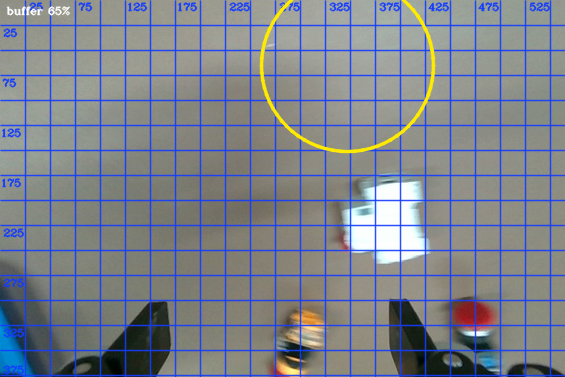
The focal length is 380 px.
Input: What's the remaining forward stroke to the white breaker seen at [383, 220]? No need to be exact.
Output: 18 centimetres
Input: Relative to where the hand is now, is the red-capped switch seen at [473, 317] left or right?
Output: right
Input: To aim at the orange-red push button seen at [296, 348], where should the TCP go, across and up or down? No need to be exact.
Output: 1 centimetre right and 15 centimetres down
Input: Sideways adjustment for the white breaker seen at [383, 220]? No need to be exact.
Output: 9 centimetres right
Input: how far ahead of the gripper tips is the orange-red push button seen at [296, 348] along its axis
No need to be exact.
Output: 20 centimetres
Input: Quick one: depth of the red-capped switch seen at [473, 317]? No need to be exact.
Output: 38 centimetres
